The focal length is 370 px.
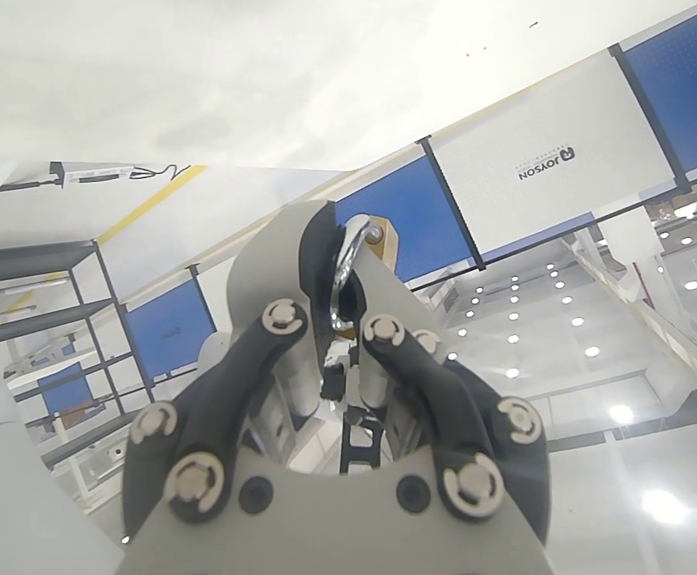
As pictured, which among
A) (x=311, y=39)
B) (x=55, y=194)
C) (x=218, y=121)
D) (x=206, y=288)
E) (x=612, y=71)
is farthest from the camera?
(x=206, y=288)

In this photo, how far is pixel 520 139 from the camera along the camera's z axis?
2678 millimetres

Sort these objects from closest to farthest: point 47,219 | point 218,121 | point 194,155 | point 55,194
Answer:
point 218,121 → point 194,155 → point 55,194 → point 47,219

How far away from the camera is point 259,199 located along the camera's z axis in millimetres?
2900

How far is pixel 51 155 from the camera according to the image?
0.798ft

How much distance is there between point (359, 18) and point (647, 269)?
7.868m

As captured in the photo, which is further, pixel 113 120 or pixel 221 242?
pixel 221 242

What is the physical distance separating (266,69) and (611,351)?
8.404 m

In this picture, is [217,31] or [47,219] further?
[47,219]

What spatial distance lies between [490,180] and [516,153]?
27.0 cm

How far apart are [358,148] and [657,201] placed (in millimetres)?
2861

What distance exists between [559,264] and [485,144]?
5.893 meters

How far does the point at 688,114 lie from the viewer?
2.209 m

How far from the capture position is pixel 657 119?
7.513 feet

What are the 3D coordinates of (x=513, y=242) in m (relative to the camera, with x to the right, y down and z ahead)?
(1.289, -0.348, 2.877)

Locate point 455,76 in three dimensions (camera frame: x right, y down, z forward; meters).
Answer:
(0.115, -0.223, 0.370)

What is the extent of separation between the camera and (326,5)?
19.1 centimetres

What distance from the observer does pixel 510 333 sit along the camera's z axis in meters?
7.762

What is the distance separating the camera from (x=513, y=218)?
2836 mm

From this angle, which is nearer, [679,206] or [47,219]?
[47,219]

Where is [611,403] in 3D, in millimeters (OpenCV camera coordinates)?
(4545, 2017, 6576)

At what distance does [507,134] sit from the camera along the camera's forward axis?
271.2 cm

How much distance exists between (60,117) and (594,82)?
3186 mm
